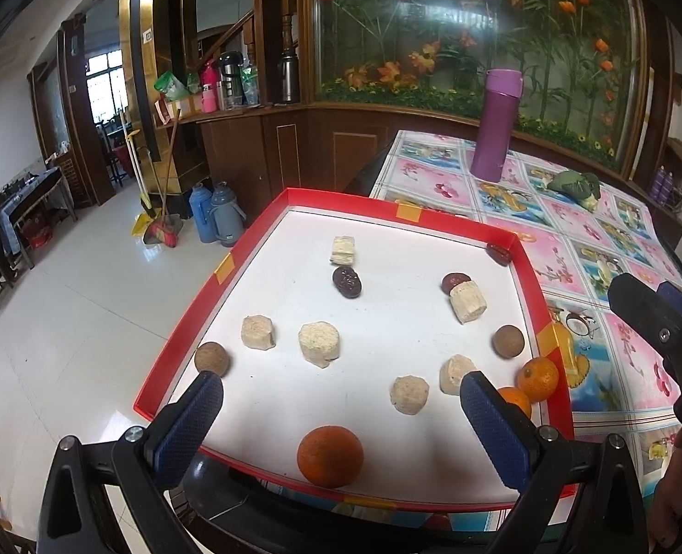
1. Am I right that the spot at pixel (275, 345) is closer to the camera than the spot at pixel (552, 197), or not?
yes
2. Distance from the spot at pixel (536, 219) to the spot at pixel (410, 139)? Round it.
36 centimeters
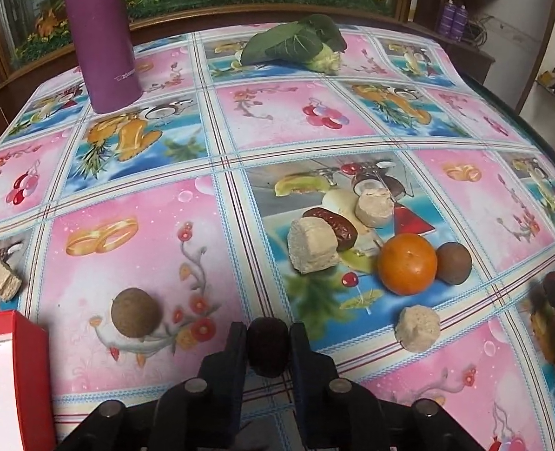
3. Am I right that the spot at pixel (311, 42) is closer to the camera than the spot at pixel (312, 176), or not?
no
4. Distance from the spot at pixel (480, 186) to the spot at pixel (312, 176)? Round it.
16 centimeters
